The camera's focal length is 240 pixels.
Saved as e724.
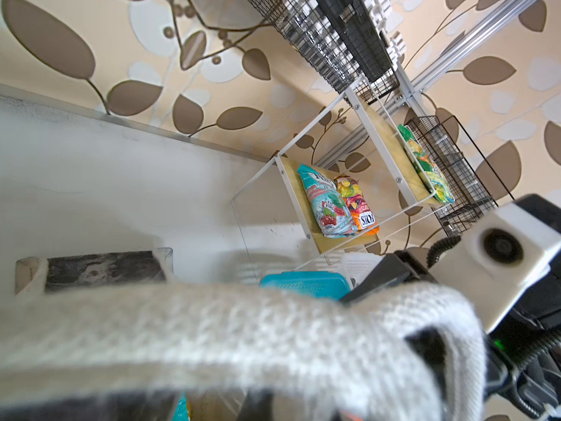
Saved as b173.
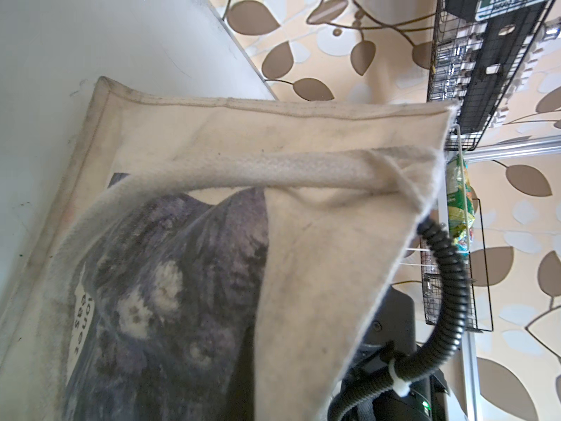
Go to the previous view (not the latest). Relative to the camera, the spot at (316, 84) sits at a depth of 60.1 cm.
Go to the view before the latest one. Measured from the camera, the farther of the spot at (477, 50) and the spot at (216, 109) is the spot at (477, 50).
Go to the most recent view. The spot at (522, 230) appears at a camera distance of 71.3 cm.
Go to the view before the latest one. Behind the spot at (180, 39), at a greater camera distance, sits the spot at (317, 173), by 9.5 cm.
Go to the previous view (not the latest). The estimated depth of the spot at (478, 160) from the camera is 62.5 cm.
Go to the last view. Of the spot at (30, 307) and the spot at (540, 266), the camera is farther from the spot at (540, 266).
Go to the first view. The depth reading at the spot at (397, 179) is 33.2 cm.
